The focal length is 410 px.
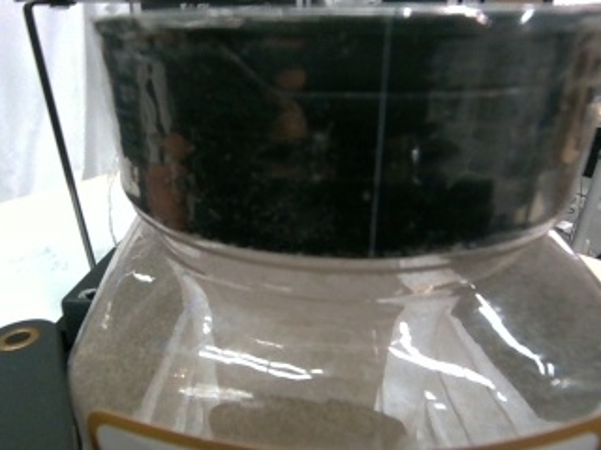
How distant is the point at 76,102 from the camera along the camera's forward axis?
160.0 cm

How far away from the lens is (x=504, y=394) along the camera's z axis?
0.159 ft

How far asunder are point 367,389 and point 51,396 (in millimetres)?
37

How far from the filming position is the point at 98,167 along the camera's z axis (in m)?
1.701

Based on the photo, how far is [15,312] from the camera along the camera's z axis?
0.288 m

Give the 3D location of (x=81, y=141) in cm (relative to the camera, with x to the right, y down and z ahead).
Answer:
(-91.5, -35.0, 165.4)

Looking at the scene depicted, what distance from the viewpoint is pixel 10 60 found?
4.673 ft

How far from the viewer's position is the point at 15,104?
4.801 feet

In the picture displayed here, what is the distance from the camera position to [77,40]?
1.537 metres

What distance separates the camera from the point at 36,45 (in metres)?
0.249

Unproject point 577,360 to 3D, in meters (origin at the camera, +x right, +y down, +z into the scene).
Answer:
(0.034, 0.017, 0.052)

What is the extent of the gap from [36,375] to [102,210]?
1.460 feet

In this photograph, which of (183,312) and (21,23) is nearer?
(183,312)

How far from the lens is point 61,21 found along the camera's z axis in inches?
59.05

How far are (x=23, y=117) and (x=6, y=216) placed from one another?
52.65 inches

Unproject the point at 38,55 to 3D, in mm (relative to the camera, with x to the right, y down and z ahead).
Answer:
(-168, -109, 251)

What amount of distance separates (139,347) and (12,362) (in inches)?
0.66

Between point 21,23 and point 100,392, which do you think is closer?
point 100,392

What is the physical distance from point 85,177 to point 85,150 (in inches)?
4.39

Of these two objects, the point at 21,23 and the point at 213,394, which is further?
the point at 21,23

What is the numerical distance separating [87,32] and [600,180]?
1898mm
